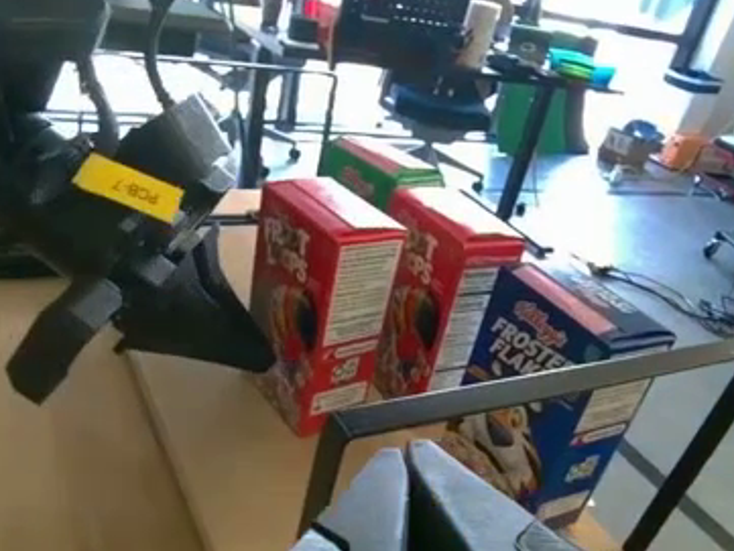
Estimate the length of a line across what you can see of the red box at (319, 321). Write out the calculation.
Real size ≈ 13.4 cm
Endpoints: (307, 433), (336, 184)
Size in the image = √((336 - 307)² + (433 - 184)²) = 251 px
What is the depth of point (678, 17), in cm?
456.0
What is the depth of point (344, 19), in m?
2.086
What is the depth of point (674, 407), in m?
2.175
